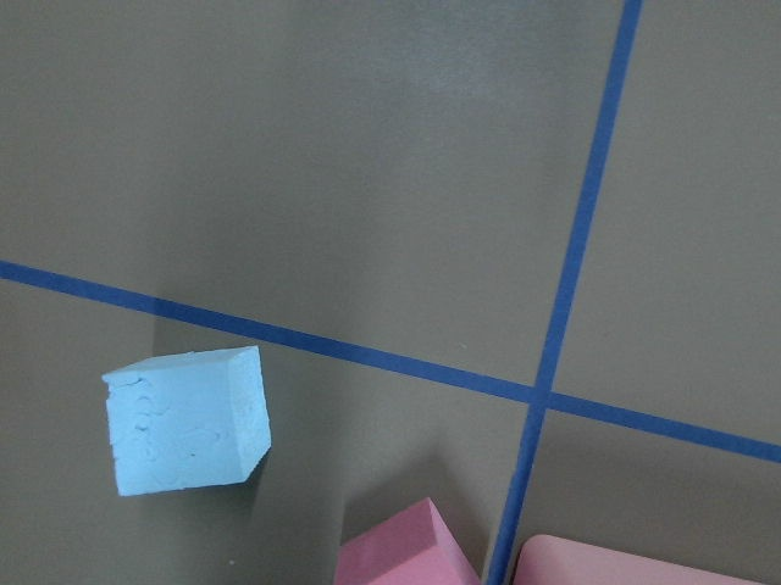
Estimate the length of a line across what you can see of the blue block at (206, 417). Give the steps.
Physical size ≈ 8.0 cm
Edge pixels: (110, 429), (266, 411)
Apparent size = √((266 - 110)² + (429 - 411)²) = 157 px
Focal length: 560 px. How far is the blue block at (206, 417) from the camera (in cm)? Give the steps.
Depth = focal length × physical size / apparent size = 560 × 8.0 / 157 = 28.5 cm
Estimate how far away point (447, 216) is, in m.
0.321
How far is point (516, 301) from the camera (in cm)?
32.2
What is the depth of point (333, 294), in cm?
32.3
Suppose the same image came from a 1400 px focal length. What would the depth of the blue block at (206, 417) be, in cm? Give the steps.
Depth = focal length × physical size / apparent size = 1400 × 8.0 / 157 = 71.3 cm
